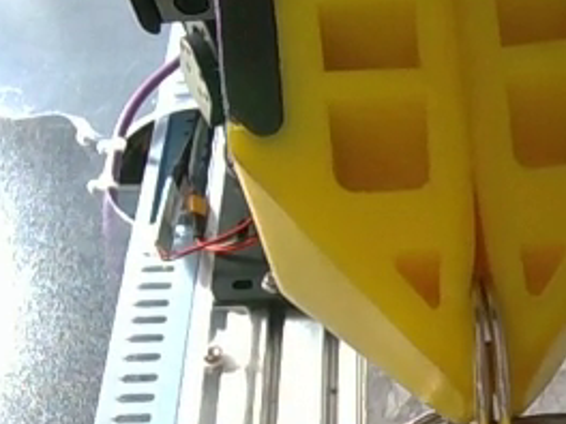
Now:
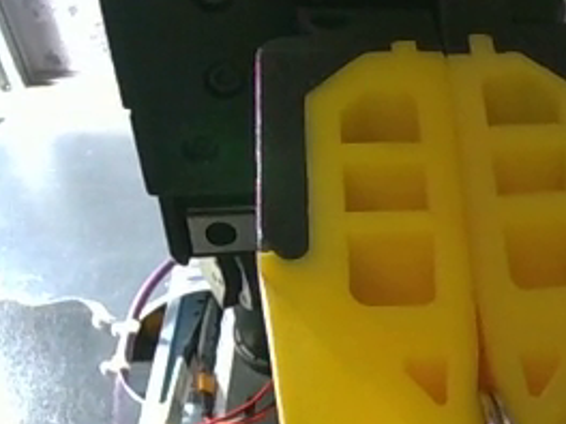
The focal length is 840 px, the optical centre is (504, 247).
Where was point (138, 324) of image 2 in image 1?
[124, 142]
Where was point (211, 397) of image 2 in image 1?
[202, 219]
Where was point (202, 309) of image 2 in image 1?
[192, 129]
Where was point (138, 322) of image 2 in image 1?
[124, 140]
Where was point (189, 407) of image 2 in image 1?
[180, 229]
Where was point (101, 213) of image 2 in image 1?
[82, 22]
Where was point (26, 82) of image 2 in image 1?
out of view
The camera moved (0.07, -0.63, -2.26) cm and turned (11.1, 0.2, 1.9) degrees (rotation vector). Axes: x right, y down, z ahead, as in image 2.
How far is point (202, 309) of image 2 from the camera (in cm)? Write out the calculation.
In image 1: (192, 129)
Lens distortion: small
Without the rotation = (192, 129) rotated by (-11.1, -0.2, -1.9) degrees = (190, 303)
Shift in x = 190 - 202 = -12 px
Pixels from centre = 190 - 504 = -314 px
Depth = (focal length * move right - pixels from centre * move ahead) / shift = (840 * 0.07 - (-314) * (-2.26)) / (-12) = (58.8 - 709.64) / (-12) = -650.84 / (-12) = 54.2 cm
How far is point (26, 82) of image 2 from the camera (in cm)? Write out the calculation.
In image 1: out of view, so can't triangulate
Depth: about 70.4 cm
